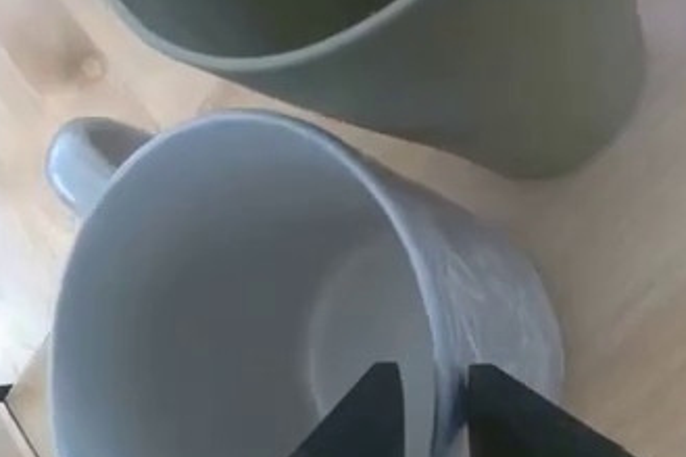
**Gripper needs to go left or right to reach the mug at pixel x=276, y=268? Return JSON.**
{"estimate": "left"}

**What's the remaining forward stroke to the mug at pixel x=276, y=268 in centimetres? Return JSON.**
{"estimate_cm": 7.1}

